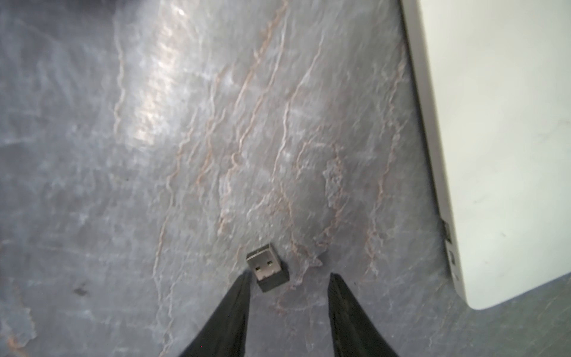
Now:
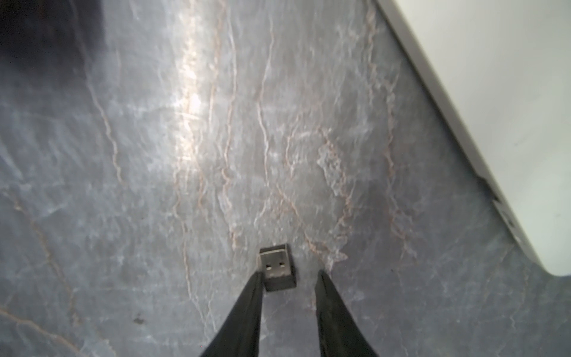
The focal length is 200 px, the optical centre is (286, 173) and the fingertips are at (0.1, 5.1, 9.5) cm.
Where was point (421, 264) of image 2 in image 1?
[378, 282]
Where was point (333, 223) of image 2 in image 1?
[319, 231]
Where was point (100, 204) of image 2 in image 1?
[79, 151]
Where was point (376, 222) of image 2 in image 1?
[355, 238]
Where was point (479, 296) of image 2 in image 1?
[413, 317]
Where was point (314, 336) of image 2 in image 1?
[271, 333]
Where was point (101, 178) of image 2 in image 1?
[93, 123]
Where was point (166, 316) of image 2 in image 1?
[117, 292]
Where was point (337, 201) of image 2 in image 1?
[328, 212]
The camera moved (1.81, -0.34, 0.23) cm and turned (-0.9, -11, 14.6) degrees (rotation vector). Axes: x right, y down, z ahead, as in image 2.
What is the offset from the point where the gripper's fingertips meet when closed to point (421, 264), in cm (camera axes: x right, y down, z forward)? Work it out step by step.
Match in image 1: (378, 282)
Lens distortion: small
Corrected for the turn = (378, 282) rotated by (0.9, 11, -14.6) degrees = (457, 257)
Parallax in x = 457 - 421 = 36 px
Pixels from centre = 457 - 286 = 171 px
Depth = (focal length · move right - pixels from centre · move ahead) / parallax = (200 · 1.81 - 171 · 0.23) / 36 = (362 - 39.33) / 36 = 322.67 / 36 = 9.0 cm
Right of the camera ≈ 6.0 cm
Down from the camera ≈ 3.8 cm
From the fingertips = (right, down, depth) - fingertips = (6.0, 3.8, 9.0) - (0.1, 5.1, 9.5) = (5.9, -1.3, -0.5) cm
Between the fingers? no
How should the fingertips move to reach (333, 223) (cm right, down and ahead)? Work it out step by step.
Match in image 1: (319, 231)
Lens distortion: small
Corrected for the turn = (319, 231) rotated by (0.9, 11, -14.6) degrees = (374, 215)
Parallax in x = 374 - 333 = 41 px
Pixels from centre = 374 - 286 = 88 px
Depth = (focal length · move right - pixels from centre · move ahead) / parallax = (200 · 1.81 - 88 · 0.23) / 41 = (362 - 20.24) / 41 = 341.76 / 41 = 8.3 cm
Right of the camera = (x - centre x) · depth / focal length = (333 - 286) · 8.3 / 200 = 2.0 cm
Down from the camera = (y - centre y) · depth / focal length = (223 - 173) · 8.3 / 200 = 2.1 cm
From the fingertips = (right, down, depth) - fingertips = (2.0, 2.1, 8.3) - (0.1, 5.1, 9.5) = (1.9, -3.0, -1.2) cm
Between the fingers? no
